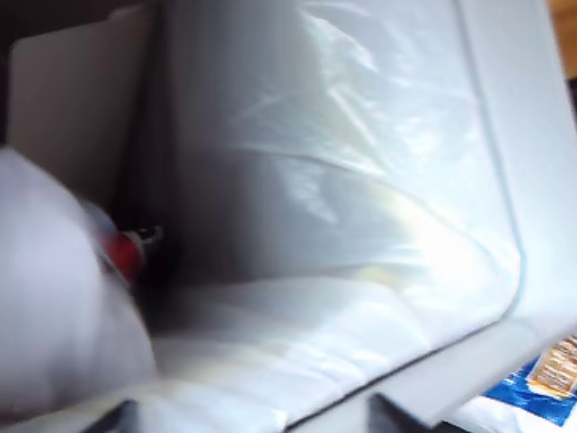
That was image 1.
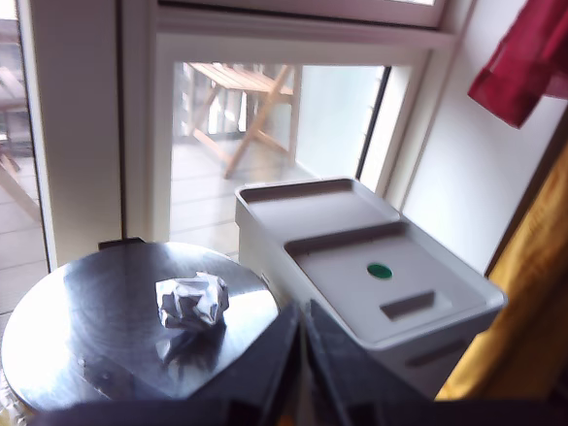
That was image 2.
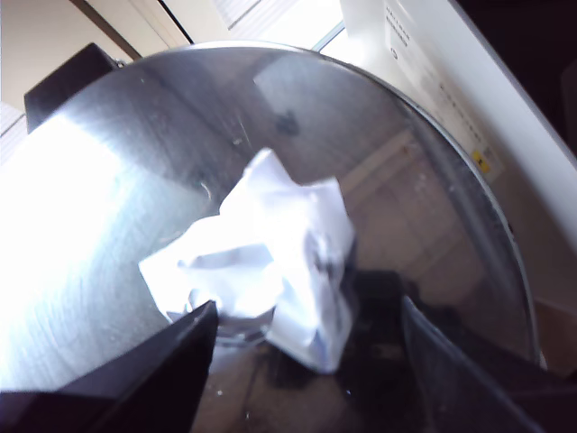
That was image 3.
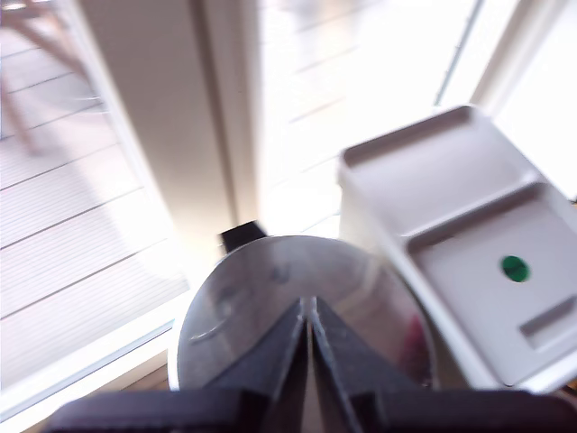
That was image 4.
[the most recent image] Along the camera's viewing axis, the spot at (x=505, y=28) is 92.4 cm out.
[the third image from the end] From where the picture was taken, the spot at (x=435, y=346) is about 53.5 cm away.
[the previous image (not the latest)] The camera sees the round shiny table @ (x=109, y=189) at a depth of 21.1 cm.
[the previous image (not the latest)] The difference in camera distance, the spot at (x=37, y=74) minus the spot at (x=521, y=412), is 26.4 cm.
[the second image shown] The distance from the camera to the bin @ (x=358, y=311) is 51.3 cm.
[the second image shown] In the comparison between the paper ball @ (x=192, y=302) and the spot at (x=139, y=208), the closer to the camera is the paper ball @ (x=192, y=302).
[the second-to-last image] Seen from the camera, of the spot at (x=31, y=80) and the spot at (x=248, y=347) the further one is the spot at (x=31, y=80).
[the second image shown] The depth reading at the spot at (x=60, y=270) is 52.5 cm.
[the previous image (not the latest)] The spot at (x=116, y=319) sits 19.8 cm from the camera.
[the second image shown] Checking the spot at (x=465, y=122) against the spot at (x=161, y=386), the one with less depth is the spot at (x=161, y=386).
